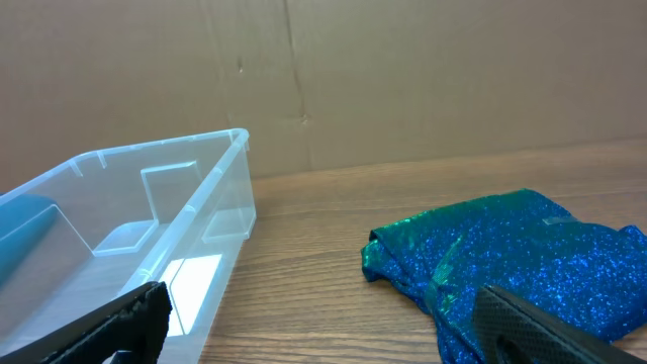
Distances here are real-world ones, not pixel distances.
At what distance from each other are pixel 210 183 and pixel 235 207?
10.6 centimetres

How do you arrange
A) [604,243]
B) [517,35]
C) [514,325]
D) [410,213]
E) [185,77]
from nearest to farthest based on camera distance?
[514,325]
[604,243]
[410,213]
[517,35]
[185,77]

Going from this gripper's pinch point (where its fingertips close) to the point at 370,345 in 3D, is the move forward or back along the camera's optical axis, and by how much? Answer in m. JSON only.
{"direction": "forward", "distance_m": 0.190}

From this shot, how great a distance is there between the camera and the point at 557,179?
1.552 ft

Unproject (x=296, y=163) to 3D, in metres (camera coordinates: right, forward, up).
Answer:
(-0.047, 0.654, 0.034)

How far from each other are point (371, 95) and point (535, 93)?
0.28 m

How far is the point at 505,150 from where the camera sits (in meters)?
0.60

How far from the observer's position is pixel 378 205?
0.49 metres

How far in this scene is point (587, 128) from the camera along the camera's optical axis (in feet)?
1.85

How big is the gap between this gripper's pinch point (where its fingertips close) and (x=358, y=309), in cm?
24.9

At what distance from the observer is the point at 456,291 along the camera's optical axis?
0.28 metres

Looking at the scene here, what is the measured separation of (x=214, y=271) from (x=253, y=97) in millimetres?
346

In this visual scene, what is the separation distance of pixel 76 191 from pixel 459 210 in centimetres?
52.9

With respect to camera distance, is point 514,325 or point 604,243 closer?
point 514,325

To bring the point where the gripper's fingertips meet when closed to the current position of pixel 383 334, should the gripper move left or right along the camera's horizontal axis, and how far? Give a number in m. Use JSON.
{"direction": "right", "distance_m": 0.057}

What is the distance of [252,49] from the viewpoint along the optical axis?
57.6cm

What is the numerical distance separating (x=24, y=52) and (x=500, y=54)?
862 millimetres

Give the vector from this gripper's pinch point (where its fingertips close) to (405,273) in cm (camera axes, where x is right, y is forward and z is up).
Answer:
(8.3, 22.4, -5.6)

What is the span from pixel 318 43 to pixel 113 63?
0.39 m

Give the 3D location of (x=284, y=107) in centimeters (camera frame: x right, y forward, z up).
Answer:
(-6.7, 61.1, 13.6)

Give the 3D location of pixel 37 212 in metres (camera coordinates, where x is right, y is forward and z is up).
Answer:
(-0.364, 0.418, -0.042)

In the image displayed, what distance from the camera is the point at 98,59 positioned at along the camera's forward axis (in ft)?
2.00

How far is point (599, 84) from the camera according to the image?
1.755 ft

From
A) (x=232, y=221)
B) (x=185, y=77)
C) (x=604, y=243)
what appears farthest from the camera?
(x=185, y=77)

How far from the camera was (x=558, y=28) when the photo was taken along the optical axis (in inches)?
20.13

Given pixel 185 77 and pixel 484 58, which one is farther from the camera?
pixel 185 77

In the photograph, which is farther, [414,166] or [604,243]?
[414,166]
